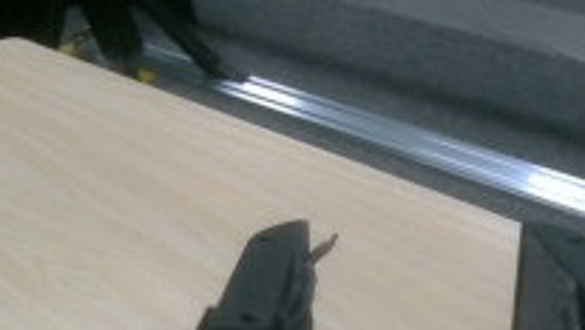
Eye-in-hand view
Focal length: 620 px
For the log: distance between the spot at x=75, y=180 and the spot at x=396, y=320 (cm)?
25.3
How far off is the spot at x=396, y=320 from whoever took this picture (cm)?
33.9
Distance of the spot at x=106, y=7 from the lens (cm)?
154.7
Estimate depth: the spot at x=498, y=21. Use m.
1.562
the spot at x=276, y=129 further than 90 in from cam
No.
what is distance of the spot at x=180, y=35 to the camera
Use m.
1.513
